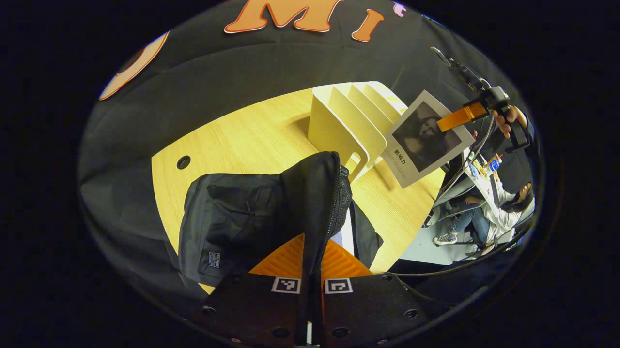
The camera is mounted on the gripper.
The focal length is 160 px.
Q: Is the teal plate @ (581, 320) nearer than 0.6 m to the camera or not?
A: Not visible
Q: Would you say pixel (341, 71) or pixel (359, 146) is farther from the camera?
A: pixel (341, 71)
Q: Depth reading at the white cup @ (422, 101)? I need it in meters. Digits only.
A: Not found
